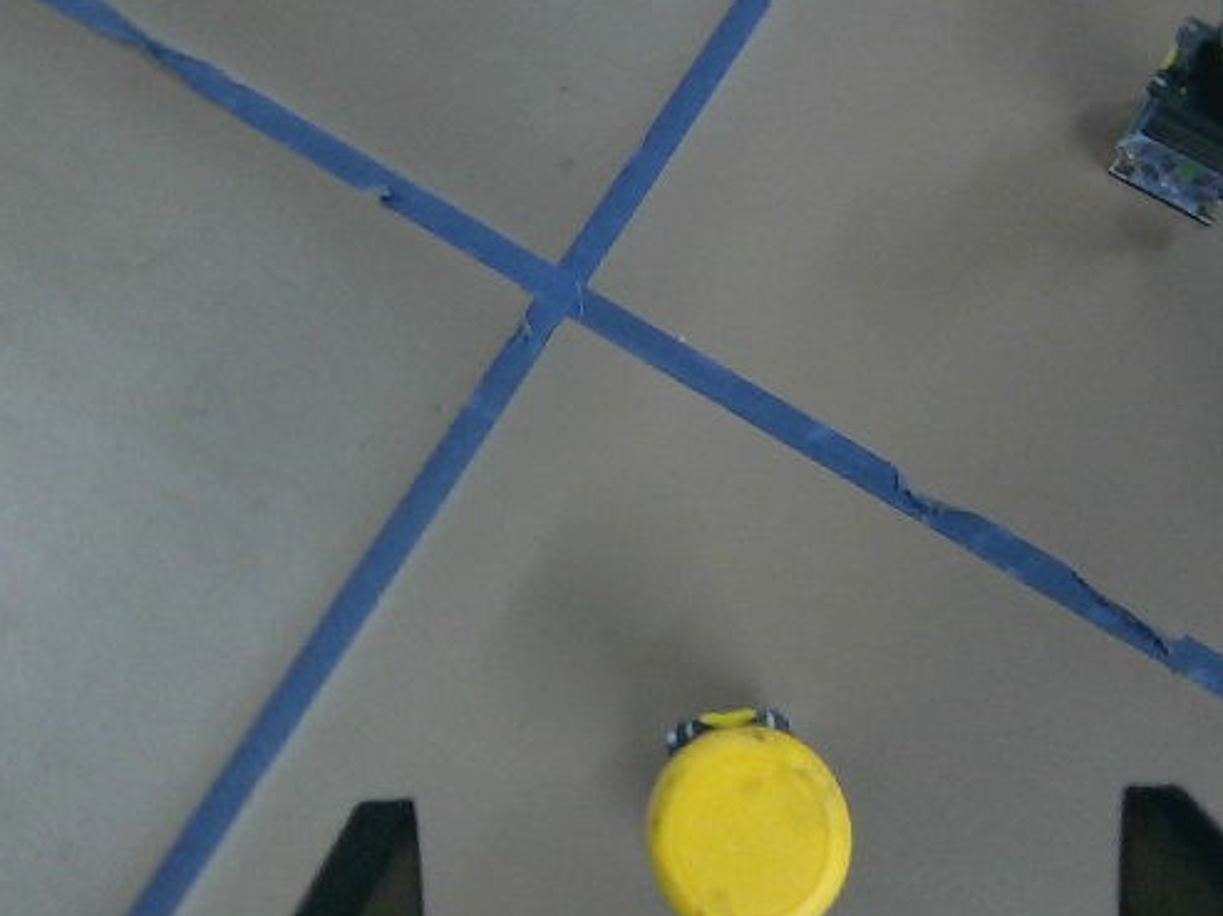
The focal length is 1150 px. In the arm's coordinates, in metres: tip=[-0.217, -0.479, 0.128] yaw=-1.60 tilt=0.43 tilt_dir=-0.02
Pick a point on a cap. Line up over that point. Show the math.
Cap: pixel (747, 825)
Spot straight below the gripper: (745, 810)
Gap right in the image ≈ 0.001 m
Gap up in the image ≈ -0.003 m
Image right, in the arm's axes = (cos(yaw), sin(yaw)) = (cos(-1.60), sin(-1.60)) = (-0.029, -1.000)
Image up, in the arm's axes = (-sin(yaw), cos(yaw)) = (1.000, -0.029)
Move = gap right * image right + gap up * image up = 0.001 * (-0.029, -1.000) + (-0.003) * (1.000, -0.029) = (-0.003, -0.001) m
Goal = tip + move = (-0.217, -0.479) + (-0.003, -0.001) = (-0.220, -0.480) m
Distance to move = sqrt((-0.003)^2 + (-0.001)^2) = 0.003 m
Lined up before moving (within 0.02 m)? 0.003 < 0.02, so yes
